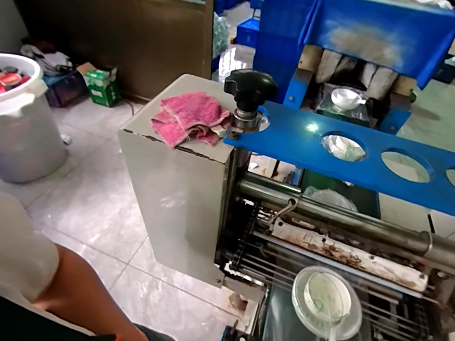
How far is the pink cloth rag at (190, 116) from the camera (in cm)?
37.7
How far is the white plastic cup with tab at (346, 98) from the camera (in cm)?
99.0
